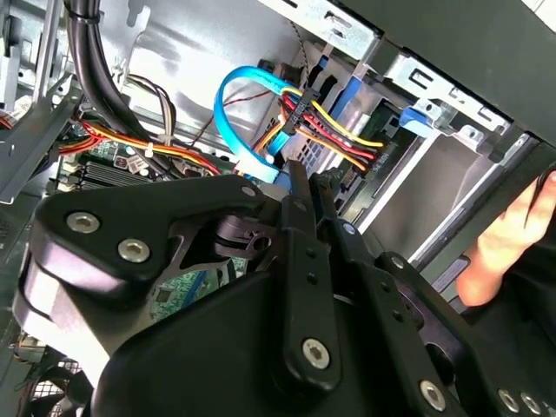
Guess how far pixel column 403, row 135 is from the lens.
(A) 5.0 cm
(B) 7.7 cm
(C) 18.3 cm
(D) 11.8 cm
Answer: (C)
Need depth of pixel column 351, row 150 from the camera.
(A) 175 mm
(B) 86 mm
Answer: (A)
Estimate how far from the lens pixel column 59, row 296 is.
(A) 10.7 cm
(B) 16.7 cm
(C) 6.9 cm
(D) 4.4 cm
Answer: (C)
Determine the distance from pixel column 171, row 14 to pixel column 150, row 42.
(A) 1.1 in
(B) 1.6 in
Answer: (A)
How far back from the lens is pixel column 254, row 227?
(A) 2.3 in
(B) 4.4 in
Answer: (B)
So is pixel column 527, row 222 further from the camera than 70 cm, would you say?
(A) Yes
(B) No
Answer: (B)
